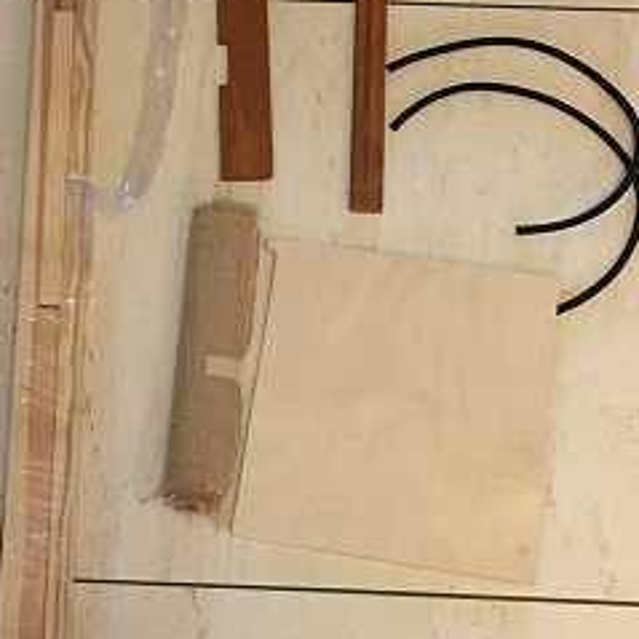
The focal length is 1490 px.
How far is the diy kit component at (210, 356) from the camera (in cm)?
132.5
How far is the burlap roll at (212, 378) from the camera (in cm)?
132.5
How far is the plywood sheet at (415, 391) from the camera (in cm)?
132.7
